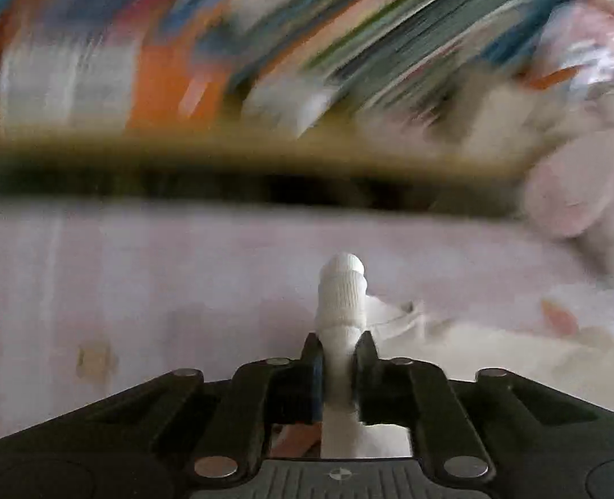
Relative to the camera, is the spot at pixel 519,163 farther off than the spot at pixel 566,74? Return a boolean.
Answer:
True
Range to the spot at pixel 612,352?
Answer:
~22.1 cm.
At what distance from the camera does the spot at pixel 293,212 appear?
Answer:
~28.5 cm.
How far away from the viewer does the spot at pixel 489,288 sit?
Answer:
~28.9 cm.
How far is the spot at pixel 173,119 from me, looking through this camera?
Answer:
~25.4 cm.
